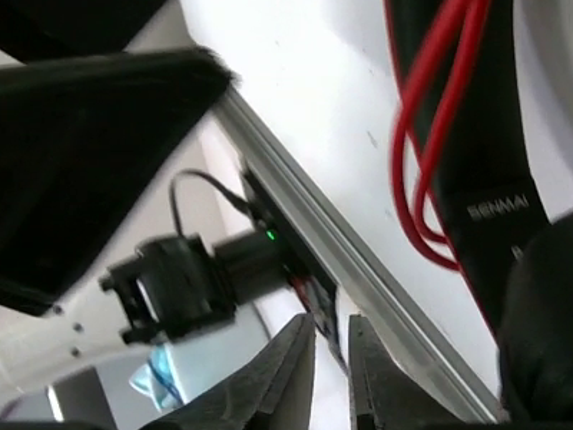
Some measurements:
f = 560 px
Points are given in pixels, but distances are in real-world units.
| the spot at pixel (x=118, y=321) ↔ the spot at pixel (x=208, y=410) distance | 39.2cm |
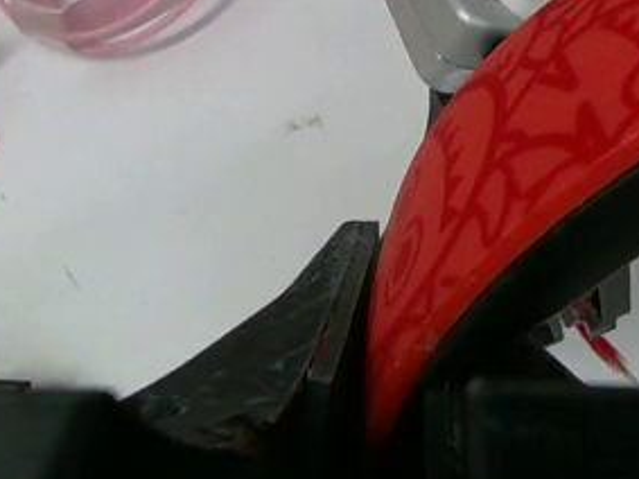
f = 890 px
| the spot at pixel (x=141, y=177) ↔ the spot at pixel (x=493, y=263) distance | 54.2cm |
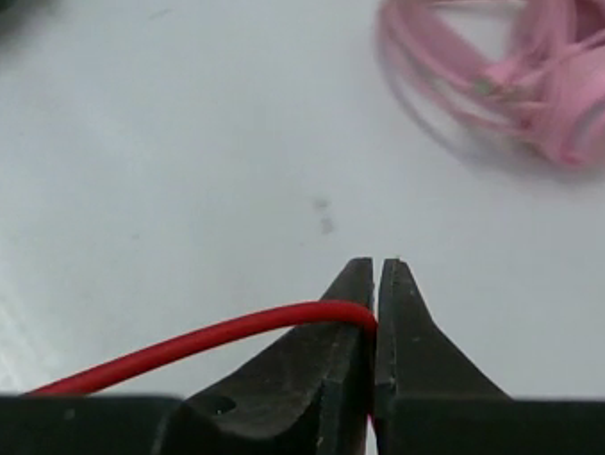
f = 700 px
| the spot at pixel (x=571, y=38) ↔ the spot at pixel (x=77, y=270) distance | 34.9cm |
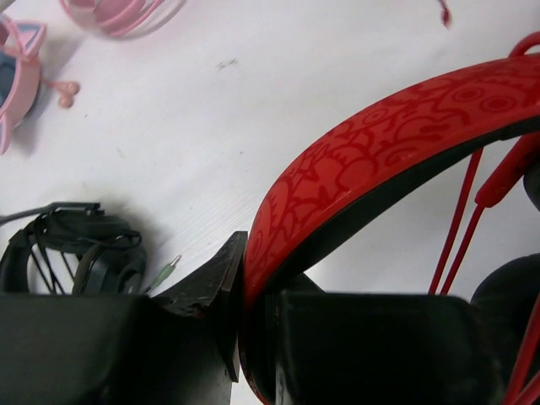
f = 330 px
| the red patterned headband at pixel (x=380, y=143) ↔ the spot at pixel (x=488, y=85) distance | 2.6cm |
